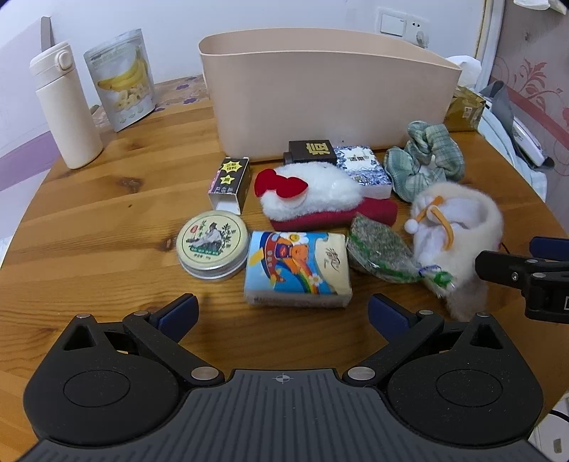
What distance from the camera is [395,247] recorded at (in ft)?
0.53

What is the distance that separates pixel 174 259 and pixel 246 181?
0.09 metres

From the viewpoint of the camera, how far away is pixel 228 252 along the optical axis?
170 mm

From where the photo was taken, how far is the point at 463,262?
14.8 centimetres

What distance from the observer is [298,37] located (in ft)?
1.04

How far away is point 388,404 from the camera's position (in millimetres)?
48

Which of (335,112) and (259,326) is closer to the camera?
(259,326)

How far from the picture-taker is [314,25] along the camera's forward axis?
47.5 cm

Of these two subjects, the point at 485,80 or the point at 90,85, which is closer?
the point at 90,85

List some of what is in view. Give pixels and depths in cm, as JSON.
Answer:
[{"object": "round tin", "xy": [212, 243], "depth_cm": 17.5}, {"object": "wooden table", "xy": [107, 220], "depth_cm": 21.9}, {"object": "green foil packet", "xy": [382, 254], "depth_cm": 15.5}, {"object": "beige bin", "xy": [327, 96], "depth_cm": 20.7}, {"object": "cartoon tissue pack", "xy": [299, 268], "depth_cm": 16.1}]

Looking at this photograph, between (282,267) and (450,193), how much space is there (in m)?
0.15

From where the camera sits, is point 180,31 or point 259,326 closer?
point 259,326

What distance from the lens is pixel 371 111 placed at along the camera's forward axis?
0.749 feet

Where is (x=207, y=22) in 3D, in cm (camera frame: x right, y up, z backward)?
(-16.3, 45.6, -42.5)

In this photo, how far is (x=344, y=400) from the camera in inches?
1.99

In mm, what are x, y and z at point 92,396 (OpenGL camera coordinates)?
(-46, -39, -42)

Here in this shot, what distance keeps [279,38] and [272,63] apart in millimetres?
205

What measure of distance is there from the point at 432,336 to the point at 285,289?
0.301 ft
